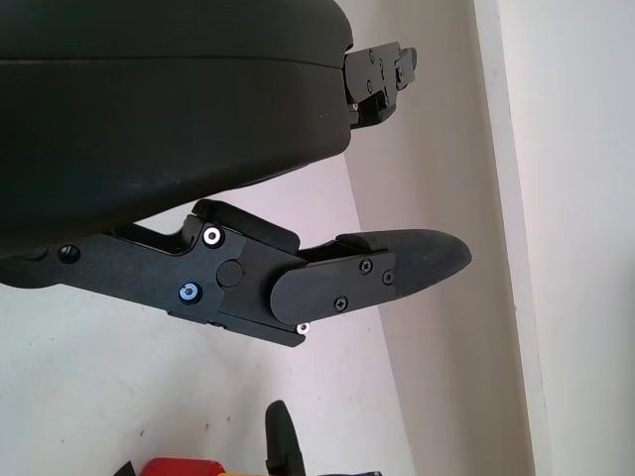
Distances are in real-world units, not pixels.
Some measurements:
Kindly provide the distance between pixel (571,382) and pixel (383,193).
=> 0.402 metres.
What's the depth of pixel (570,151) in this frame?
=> 0.491 metres.
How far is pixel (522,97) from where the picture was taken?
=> 0.484 metres.
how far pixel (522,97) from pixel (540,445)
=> 0.537 metres.
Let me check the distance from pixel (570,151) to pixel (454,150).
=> 0.140 metres.
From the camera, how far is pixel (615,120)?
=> 0.470 metres.
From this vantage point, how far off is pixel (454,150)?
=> 0.528 metres.
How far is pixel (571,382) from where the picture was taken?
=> 0.581 metres.
